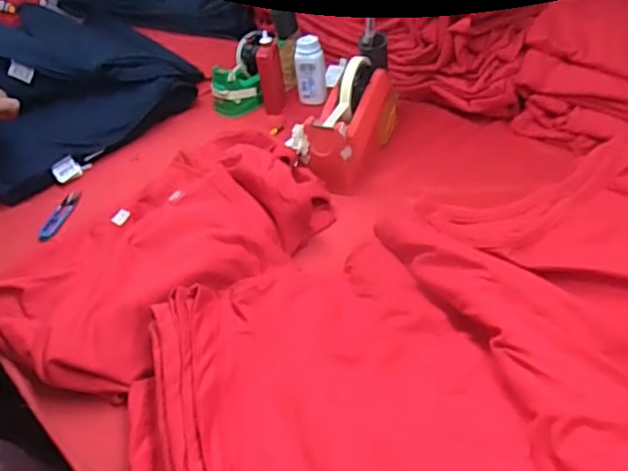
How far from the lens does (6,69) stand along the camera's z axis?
902mm

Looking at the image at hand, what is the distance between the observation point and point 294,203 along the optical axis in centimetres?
68.3

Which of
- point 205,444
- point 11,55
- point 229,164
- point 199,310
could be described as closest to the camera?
point 205,444

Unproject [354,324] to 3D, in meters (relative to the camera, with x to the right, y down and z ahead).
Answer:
(0.037, 0.083, 0.571)

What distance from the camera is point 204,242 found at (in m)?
0.655

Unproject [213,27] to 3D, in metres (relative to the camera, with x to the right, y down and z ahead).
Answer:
(-0.201, -0.417, 1.215)

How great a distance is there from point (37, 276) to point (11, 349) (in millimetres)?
90

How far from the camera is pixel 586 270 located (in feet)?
1.939

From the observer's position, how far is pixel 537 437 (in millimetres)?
472

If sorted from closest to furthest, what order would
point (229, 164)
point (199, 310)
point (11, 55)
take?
point (199, 310) → point (229, 164) → point (11, 55)

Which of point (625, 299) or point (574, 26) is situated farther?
point (574, 26)

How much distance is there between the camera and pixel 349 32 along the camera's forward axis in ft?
3.419

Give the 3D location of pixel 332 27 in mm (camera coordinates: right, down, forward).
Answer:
(32, -352, 1036)

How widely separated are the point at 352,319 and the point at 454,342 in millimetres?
94

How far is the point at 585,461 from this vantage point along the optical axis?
1.464 feet

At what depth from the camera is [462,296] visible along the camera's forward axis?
0.551 metres

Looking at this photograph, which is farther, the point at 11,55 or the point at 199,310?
the point at 11,55

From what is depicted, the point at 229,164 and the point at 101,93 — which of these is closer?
the point at 229,164

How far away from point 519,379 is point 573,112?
1.438 feet

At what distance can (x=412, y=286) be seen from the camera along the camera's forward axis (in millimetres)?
597

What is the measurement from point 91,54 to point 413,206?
2.130 ft

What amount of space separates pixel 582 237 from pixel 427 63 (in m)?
0.386

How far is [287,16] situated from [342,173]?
389mm
